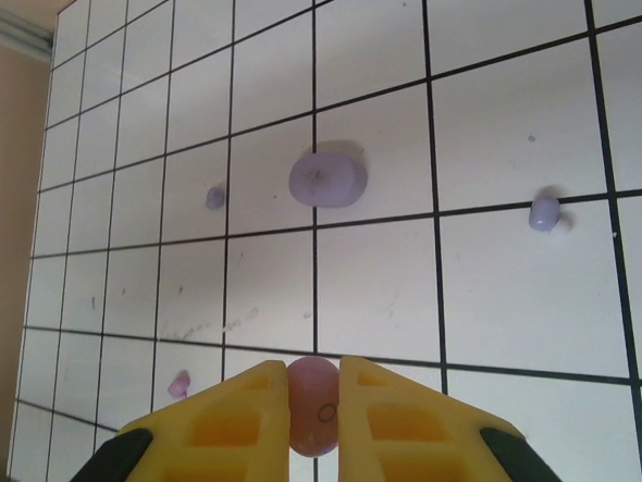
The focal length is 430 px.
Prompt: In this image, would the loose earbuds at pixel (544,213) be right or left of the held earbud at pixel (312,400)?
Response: Right

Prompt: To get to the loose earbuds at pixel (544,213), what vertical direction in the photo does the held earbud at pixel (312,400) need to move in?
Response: Up

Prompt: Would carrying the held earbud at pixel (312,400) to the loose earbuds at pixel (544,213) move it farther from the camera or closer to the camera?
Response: Farther

